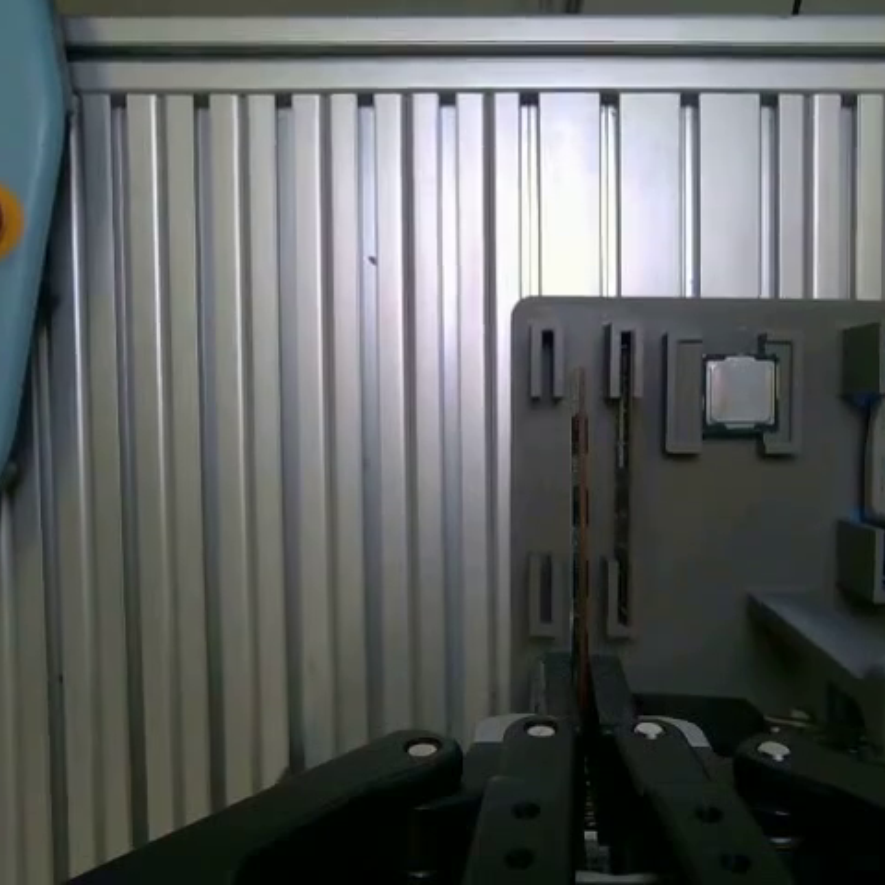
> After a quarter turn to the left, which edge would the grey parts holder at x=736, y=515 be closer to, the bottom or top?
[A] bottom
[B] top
B
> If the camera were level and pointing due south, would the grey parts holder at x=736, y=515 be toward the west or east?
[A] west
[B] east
A
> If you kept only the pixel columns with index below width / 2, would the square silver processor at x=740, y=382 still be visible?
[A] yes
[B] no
B
